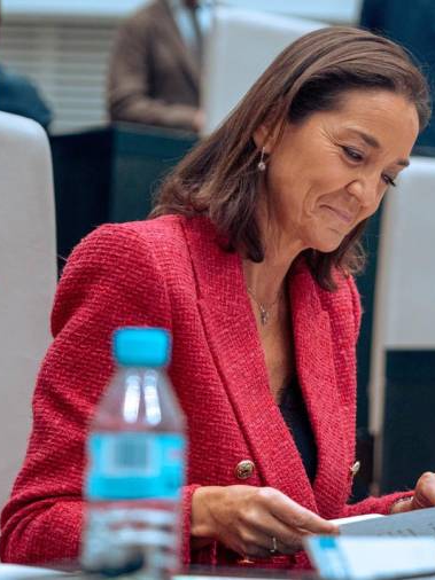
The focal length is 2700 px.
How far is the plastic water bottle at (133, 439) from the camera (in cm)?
181.4
